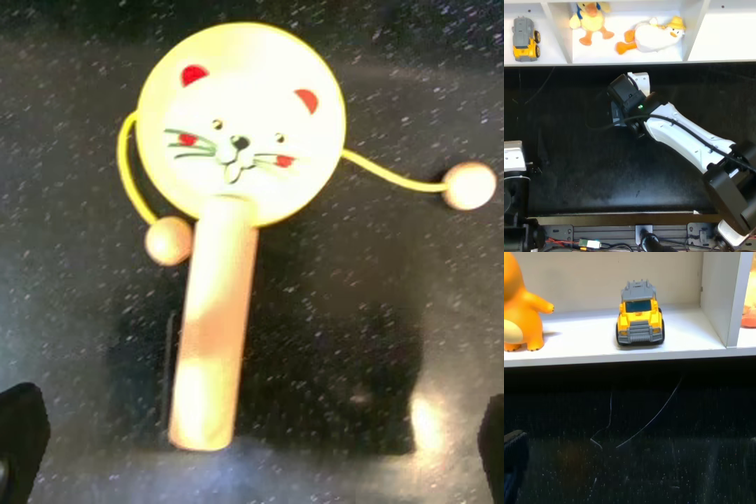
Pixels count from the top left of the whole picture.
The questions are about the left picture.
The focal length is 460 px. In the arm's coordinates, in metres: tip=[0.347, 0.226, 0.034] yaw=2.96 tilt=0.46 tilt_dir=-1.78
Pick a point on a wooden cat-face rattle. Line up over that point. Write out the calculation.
Wooden cat-face rattle: pixel (237, 133)
Going straight down, the gripper lands at: (264, 370)
Gap right in the picture ≈ -0.008 m
Gap up in the picture ≈ 0.058 m
Picture right, in the arm's axes = (cos(yaw), sin(yaw)) = (cos(2.96), sin(2.96)) = (-0.984, 0.181)
Picture up, in the arm's axes = (-sin(yaw), cos(yaw)) = (-0.181, -0.984)
Move = gap right · picture right + gap up · picture up = -0.008 · (-0.984, 0.181) + 0.058 · (-0.181, -0.984) = (-0.003, -0.059) m
Goal = tip + move = (0.347, 0.226) + (-0.003, -0.059) = (0.344, 0.167) m
Distance to move = √((-0.003)² + (-0.059)²) = 0.059 m
Lined up before moving (within 0.02 m)? 0.059 ≥ 0.02, so no
